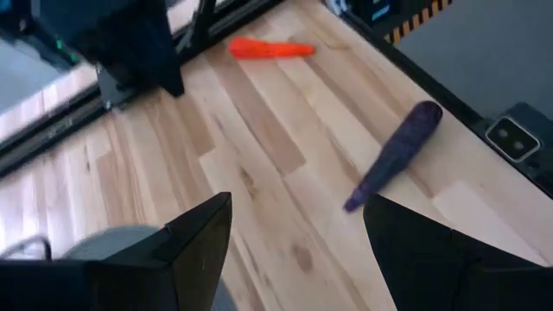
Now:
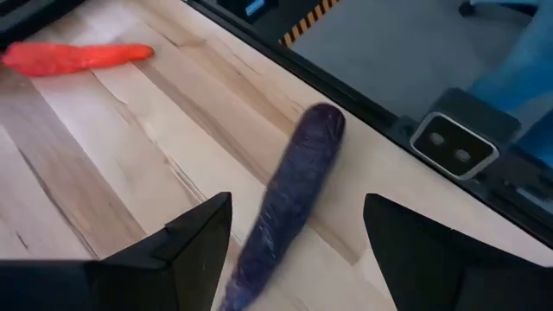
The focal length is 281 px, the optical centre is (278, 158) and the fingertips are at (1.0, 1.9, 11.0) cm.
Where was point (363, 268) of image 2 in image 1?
[435, 202]
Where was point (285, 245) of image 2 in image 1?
[389, 178]
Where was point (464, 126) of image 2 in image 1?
[521, 127]
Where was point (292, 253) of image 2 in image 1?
[391, 184]
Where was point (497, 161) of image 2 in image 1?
[538, 151]
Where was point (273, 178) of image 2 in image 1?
[387, 143]
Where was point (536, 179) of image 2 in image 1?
out of view
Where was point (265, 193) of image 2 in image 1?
[381, 151]
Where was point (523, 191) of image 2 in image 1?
out of view
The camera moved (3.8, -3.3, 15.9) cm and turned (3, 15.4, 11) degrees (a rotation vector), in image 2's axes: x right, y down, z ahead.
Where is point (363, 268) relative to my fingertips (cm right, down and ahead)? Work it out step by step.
In image 1: (435, 202)
Lens distortion: small
Without the rotation = (435, 202) rotated by (-3, -15.4, -11) degrees = (354, 191)
Parallax in y = 191 − 268 = -77 px
Pixels from centre = 191 − 158 = 33 px
Depth = (focal length × move down − pixels from centre × move ahead) ÷ parallax = (281 × (-3.3) − 33 × 15.9) ÷ (-77) = (-927.3 − 524.7) ÷ (-77) = -1452 ÷ (-77) = 18.9 cm
Right of the camera = (x − centre x) × depth ÷ focal length = (363 − 278) × 18.9 ÷ 281 = 5.7 cm
Down from the camera = (y − centre y) × depth ÷ focal length = (268 − 158) × 18.9 ÷ 281 = 7.4 cm
From the fingertips = (right, down, depth) − fingertips = (5.7, 7.4, 18.9) − (1.0, 1.9, 11.0) = (4.7, 5.5, 7.9) cm
Between the fingers? no
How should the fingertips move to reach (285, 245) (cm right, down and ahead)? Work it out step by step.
In image 1: (389, 178)
Lens distortion: small
Without the rotation = (389, 178) rotated by (-3, -15.4, -11) degrees = (312, 178)
Parallax in y = 178 − 245 = -67 px
Pixels from centre = 178 − 158 = 20 px
Depth = (focal length × move down − pixels from centre × move ahead) ÷ parallax = (281 × (-3.3) − 20 × 15.9) ÷ (-67) = (-927.3 − 318) ÷ (-67) = -1245.3 ÷ (-67) = 18.6 cm
Right of the camera = (x − centre x) × depth ÷ focal length = (285 − 278) × 18.6 ÷ 281 = 0.5 cm
Down from the camera = (y − centre y) × depth ÷ focal length = (245 − 158) × 18.6 ÷ 281 = 5.8 cm
From the fingertips = (right, down, depth) − fingertips = (0.5, 5.8, 18.6) − (1.0, 1.9, 11.0) = (-0.5, 3.9, 7.6) cm
Between the fingers? no
